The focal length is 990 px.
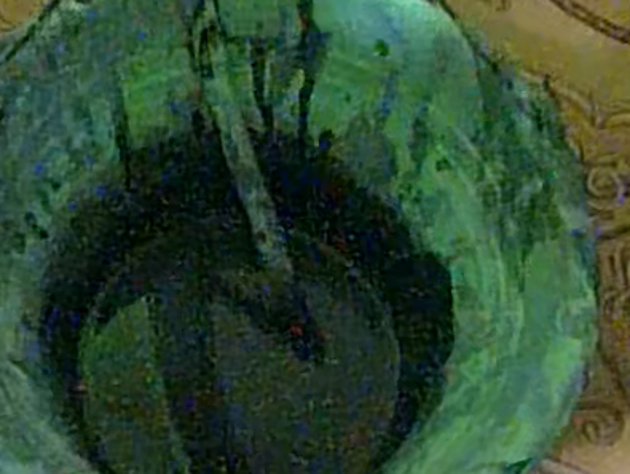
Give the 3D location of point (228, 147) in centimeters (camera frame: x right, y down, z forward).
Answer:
(-3.9, -4.0, 44.2)

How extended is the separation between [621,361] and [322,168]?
0.19 m

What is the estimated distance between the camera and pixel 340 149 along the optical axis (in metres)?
0.45

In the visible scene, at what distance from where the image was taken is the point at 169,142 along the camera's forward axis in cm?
43.5

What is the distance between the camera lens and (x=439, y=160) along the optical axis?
448mm

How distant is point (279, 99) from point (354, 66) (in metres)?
0.04

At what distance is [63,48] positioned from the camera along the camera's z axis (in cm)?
39.7

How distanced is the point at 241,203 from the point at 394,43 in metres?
0.10

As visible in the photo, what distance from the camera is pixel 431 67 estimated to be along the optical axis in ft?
1.40

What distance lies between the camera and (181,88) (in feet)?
1.39

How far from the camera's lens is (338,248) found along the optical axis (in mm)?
468

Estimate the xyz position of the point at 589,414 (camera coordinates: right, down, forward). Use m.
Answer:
(0.139, 0.090, 0.511)

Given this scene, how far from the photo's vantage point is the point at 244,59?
0.42 meters

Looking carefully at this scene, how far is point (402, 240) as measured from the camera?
46.6 centimetres

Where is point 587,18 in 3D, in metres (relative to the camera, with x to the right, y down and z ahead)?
(0.164, -0.132, 0.618)
